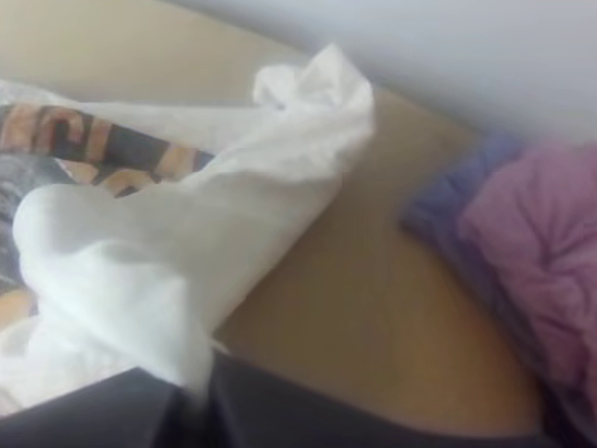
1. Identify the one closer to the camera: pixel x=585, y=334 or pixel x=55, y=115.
Pixel x=585, y=334, by the look of it.
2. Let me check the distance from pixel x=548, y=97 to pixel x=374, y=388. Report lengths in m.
Best guess: 0.516 m.
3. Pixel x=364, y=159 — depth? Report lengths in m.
I'd estimate 0.494 m.
